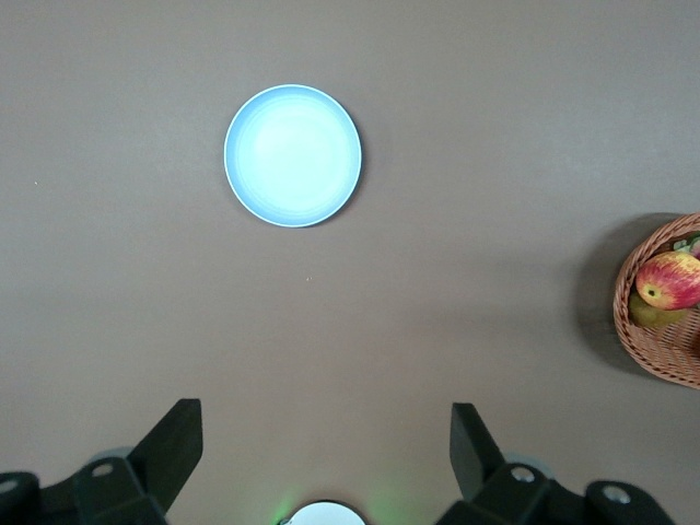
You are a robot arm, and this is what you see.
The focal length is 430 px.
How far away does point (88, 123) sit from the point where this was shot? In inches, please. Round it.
25 inches

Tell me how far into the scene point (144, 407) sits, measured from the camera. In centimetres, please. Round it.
72 centimetres

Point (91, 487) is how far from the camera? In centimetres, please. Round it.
10 centimetres

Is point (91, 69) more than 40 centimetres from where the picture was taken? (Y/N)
Y

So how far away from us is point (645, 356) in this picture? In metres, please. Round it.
0.60 metres

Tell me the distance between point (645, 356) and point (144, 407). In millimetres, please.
788 millimetres

